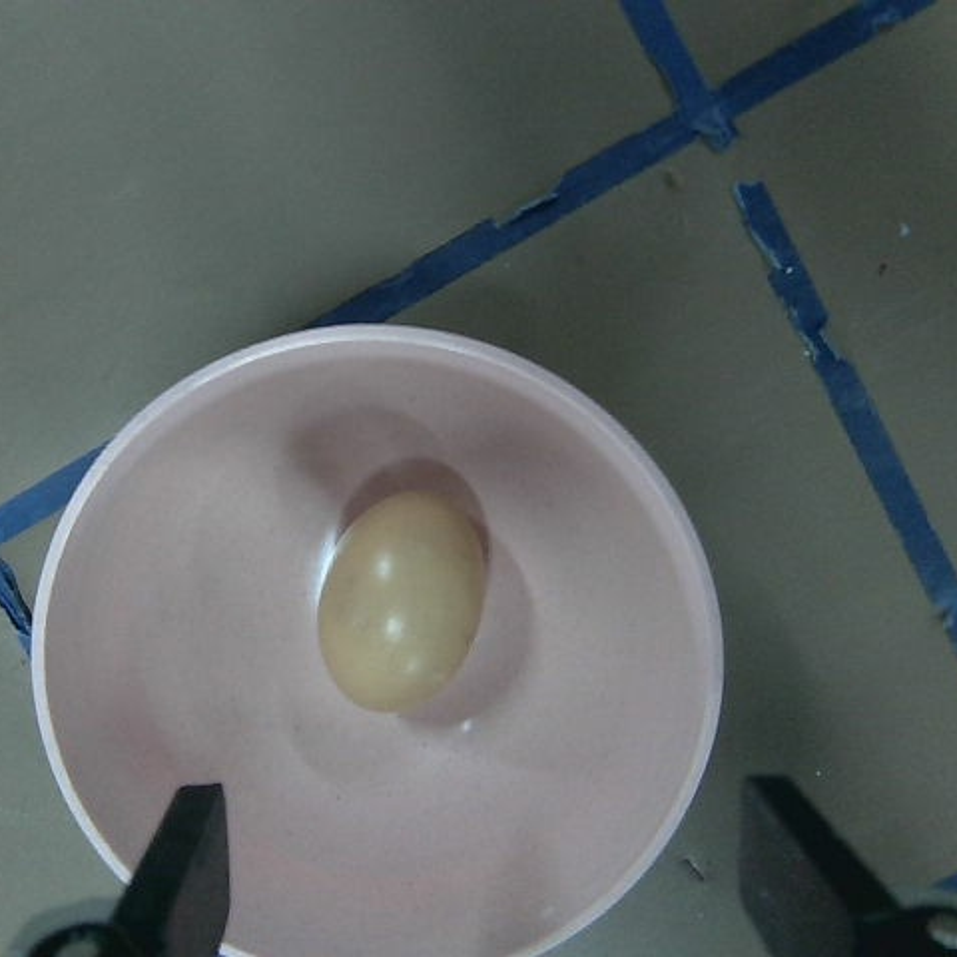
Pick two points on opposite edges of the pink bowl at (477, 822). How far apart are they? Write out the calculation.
Actual size ≈ 14.6 cm
Endpoints: (34, 641), (720, 641)
Size in the image = 720 − 34 = 686 px
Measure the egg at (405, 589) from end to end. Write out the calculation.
Actual size ≈ 5.5 cm
Endpoints: (366, 706), (436, 498)
Size in the image = √((436 − 366)² + (706 − 498)²) = 219 px
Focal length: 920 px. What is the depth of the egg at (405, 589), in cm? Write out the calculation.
Distance from the camera = focal length × actual size / size in the image = 920 × 5.5 / 219 = 23.1 cm
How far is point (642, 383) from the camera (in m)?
0.255
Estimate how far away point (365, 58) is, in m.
0.246
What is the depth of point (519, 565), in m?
0.249
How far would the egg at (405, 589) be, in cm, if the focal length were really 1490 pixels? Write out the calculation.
Distance from the camera = focal length × actual size / size in the image = 1490 × 5.5 / 219 = 37.4 cm
